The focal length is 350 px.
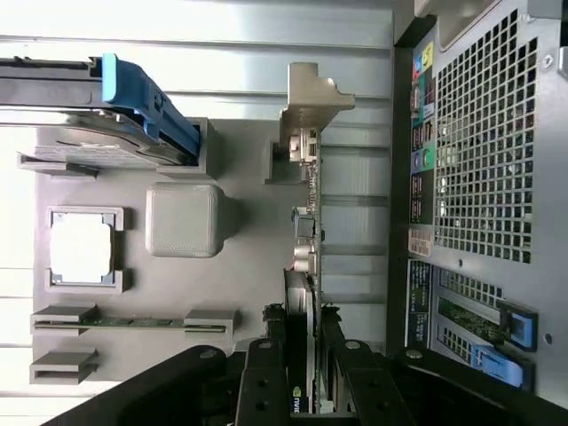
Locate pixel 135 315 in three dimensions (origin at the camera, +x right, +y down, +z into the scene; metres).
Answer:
(-0.116, 0.077, 0.273)

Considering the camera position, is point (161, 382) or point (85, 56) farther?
point (85, 56)

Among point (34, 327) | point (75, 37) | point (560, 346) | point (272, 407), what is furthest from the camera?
point (75, 37)

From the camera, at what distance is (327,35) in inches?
10.94

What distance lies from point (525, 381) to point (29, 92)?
0.217m

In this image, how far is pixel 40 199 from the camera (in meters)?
0.272

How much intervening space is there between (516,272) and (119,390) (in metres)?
0.154

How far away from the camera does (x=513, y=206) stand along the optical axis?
0.494 ft

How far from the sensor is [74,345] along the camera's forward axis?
0.272 metres

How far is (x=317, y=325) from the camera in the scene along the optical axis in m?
0.136

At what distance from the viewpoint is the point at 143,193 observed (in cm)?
27.2

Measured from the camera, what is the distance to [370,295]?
282mm

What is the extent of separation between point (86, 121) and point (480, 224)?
18.4 cm

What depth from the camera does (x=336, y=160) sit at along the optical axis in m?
0.280

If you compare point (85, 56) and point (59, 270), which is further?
point (85, 56)

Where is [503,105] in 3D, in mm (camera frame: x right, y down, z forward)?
(103, -52, 161)

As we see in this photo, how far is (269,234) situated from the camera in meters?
0.275

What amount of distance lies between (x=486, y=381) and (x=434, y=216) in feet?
0.501

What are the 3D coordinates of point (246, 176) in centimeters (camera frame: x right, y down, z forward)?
(-2.9, -3.2, 27.4)

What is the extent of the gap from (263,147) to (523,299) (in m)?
0.195

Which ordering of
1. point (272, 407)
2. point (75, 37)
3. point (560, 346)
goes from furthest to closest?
point (75, 37) > point (560, 346) > point (272, 407)

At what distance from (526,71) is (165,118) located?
15.9cm
